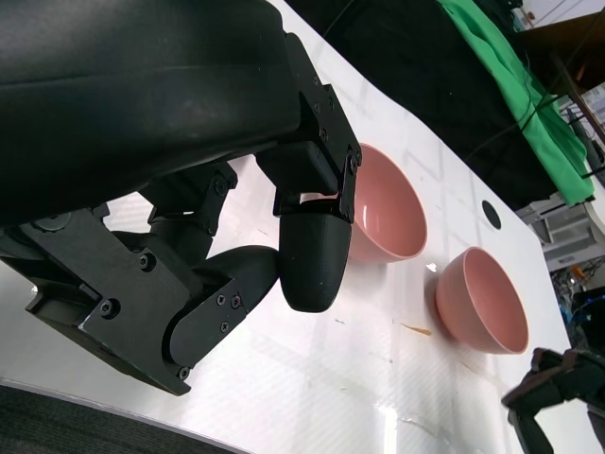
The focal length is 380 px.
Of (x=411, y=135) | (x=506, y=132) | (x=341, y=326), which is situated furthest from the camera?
(x=506, y=132)

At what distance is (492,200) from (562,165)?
1.218 feet

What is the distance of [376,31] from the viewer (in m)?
0.75

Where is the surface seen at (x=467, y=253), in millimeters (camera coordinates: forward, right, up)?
(411, 176, -29)

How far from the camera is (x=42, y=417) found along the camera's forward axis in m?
0.67

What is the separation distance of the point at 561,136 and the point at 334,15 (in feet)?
2.15

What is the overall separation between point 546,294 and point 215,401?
66.4cm

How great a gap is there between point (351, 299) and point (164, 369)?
25.8cm

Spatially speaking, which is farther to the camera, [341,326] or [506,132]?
[506,132]

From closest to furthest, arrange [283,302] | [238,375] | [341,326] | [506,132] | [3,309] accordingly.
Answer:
[3,309]
[238,375]
[283,302]
[341,326]
[506,132]

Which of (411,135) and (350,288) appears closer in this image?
(350,288)

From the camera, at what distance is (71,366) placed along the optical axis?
0.612 feet

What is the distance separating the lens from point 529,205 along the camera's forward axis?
1.05 metres

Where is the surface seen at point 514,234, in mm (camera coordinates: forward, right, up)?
(704, 392, -13)

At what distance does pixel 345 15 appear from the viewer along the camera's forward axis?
729 millimetres

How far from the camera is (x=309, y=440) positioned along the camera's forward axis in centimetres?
25.3

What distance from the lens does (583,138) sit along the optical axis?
1.09 metres

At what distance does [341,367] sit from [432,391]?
4.65 inches

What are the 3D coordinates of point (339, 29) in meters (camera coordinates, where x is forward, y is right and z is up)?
(0.752, 0.065, 0.399)

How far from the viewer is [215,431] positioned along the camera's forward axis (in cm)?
21.7

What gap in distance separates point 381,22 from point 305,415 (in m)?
0.73

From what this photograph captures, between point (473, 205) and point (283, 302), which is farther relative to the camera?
point (473, 205)

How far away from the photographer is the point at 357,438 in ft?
0.91
